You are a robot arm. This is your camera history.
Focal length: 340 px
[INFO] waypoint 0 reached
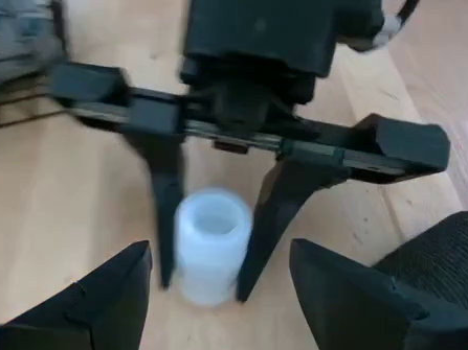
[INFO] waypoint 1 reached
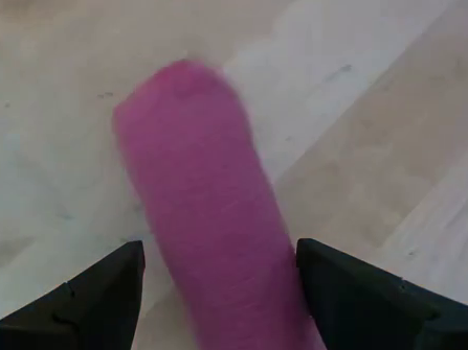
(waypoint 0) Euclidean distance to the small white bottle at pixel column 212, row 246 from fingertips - 2.6 centimeters.
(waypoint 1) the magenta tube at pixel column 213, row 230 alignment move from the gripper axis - 0.3 centimeters left and 0.8 centimeters up.
